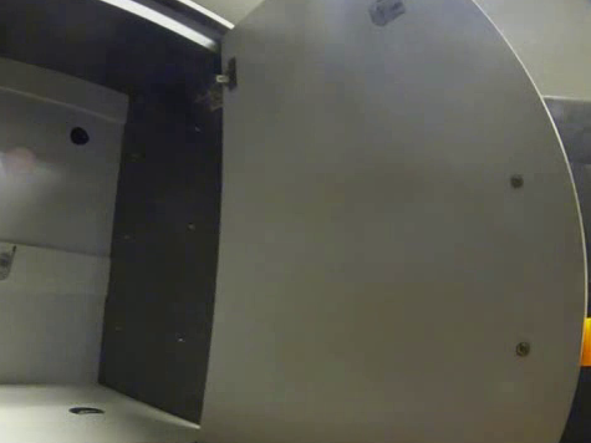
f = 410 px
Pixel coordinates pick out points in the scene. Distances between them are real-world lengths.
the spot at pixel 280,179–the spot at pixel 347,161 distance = 8 cm
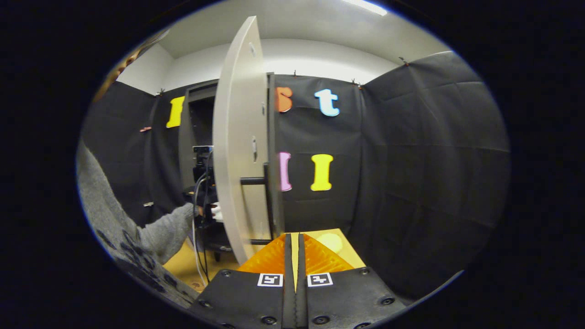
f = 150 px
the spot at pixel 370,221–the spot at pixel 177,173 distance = 148 cm
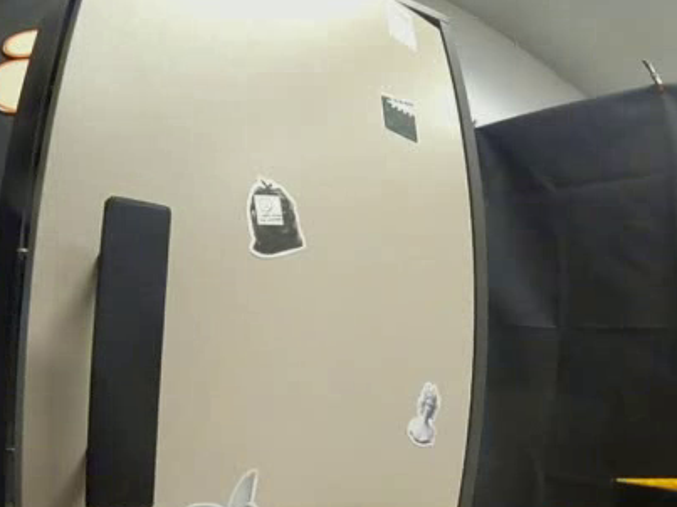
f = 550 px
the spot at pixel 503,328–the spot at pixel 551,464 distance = 40 cm
